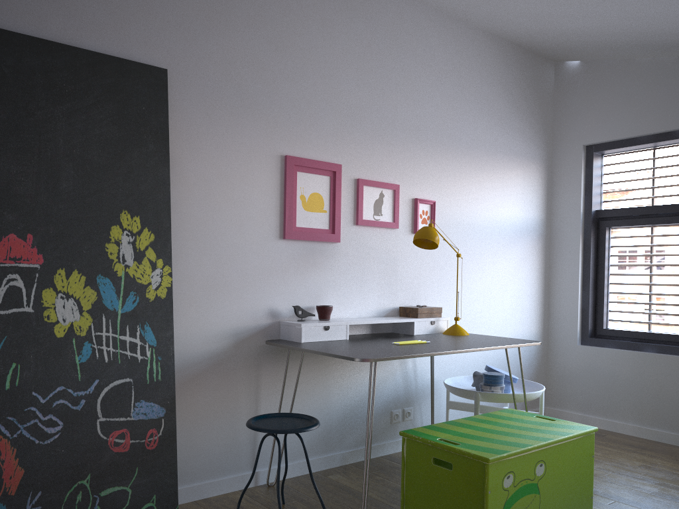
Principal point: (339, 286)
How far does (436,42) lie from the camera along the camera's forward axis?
150 inches

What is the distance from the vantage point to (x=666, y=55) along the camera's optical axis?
3.96 metres

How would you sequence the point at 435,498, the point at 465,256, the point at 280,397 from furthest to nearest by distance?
the point at 465,256 → the point at 280,397 → the point at 435,498

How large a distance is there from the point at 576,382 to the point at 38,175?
3.90 metres

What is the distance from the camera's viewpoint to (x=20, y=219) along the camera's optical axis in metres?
2.23

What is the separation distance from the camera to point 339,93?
331 cm

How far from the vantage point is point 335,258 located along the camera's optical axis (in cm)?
332

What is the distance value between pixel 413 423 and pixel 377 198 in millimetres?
1448

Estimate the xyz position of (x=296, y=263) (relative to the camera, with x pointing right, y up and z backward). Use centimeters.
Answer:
(-23, 13, -316)

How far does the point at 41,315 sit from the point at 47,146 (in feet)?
2.19

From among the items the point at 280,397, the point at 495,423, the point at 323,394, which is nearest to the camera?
the point at 495,423

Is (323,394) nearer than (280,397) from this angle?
No

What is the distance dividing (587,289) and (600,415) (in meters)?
0.94

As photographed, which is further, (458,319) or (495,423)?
(458,319)

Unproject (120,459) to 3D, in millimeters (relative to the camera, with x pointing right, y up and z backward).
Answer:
(-896, -707, -2401)

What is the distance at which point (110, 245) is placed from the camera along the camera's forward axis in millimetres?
2438

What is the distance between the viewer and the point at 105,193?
2441 millimetres

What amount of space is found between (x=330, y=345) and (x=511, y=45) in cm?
283

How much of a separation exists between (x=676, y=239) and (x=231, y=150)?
3.16m

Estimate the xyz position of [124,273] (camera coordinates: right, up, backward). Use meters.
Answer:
(-0.90, 0.06, -2.47)

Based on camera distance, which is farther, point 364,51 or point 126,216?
point 364,51

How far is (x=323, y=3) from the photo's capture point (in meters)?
3.23

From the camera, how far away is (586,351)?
4.44 meters
